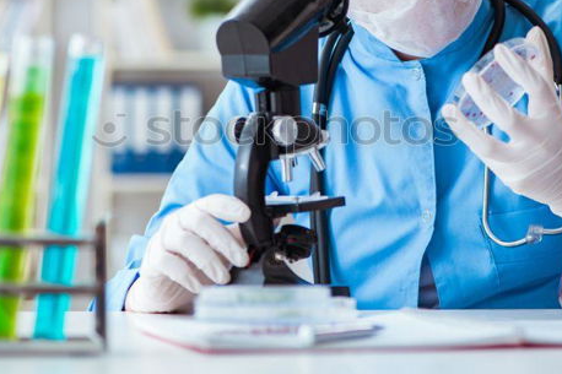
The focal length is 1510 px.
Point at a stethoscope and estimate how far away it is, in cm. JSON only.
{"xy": [492, 41], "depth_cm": 158.8}
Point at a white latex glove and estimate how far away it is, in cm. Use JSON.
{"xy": [530, 135], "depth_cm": 129.1}
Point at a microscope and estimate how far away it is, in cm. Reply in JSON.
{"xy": [277, 79], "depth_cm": 117.6}
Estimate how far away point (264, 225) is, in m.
1.23
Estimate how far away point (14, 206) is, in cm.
104.2
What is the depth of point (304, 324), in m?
1.10
